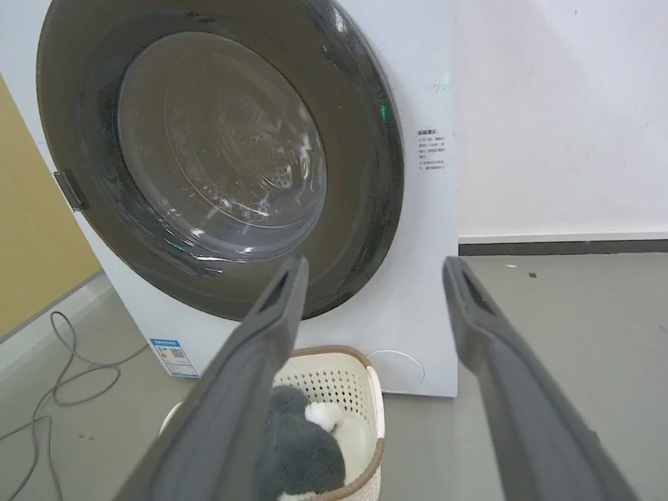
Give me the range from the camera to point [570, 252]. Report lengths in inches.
approx. 36.1 in
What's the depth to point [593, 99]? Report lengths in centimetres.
approx. 72.7 cm
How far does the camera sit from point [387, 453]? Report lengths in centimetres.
approx. 57.0 cm
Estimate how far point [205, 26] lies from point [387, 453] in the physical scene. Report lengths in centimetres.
approx. 66.1 cm
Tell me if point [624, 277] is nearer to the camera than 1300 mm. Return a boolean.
true
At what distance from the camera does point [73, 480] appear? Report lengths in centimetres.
approx. 65.1 cm
